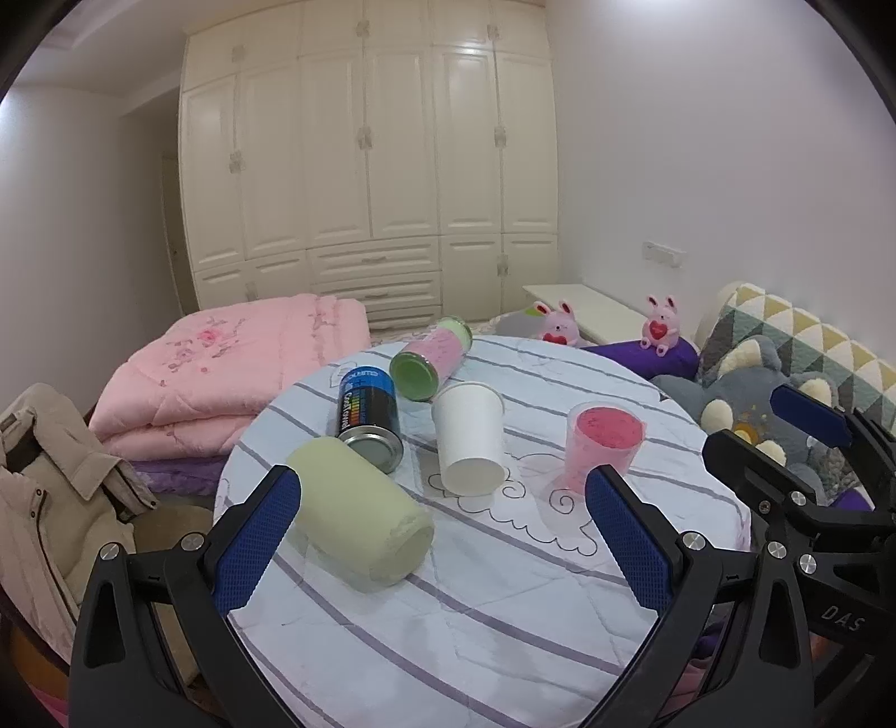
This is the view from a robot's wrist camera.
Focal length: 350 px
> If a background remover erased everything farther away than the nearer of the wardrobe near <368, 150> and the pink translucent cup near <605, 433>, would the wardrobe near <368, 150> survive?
No.
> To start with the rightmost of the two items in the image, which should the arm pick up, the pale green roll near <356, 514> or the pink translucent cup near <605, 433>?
The pink translucent cup.
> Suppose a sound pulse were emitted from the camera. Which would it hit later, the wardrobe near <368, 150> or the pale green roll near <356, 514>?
The wardrobe.
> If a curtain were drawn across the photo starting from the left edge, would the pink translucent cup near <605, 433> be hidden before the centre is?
No.
